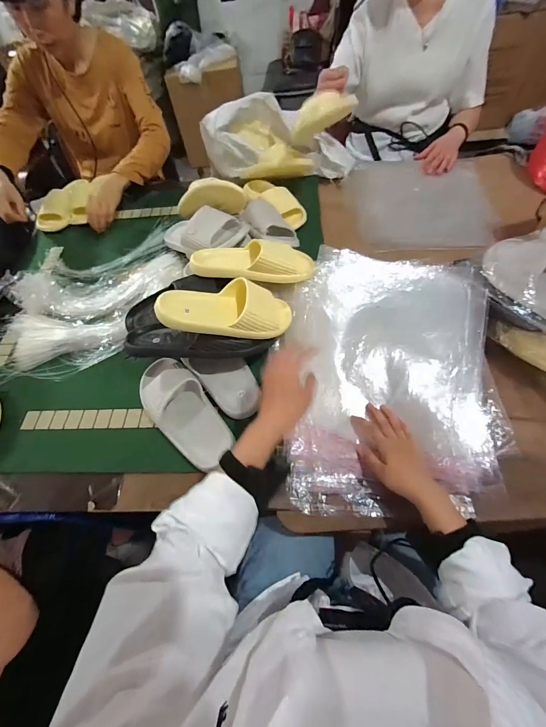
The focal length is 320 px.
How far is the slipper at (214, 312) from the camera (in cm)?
56.6
